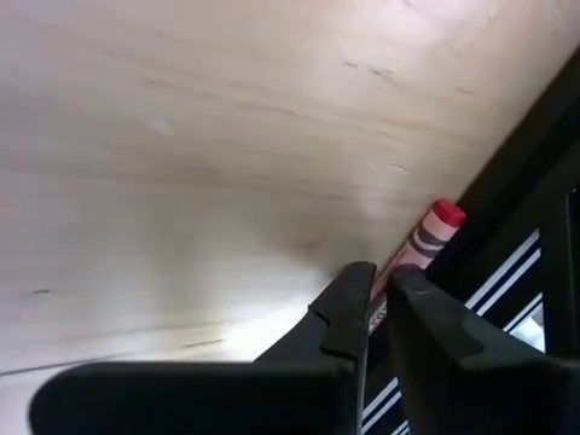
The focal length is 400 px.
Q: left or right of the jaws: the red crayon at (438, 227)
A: The red crayon at (438, 227)? right.
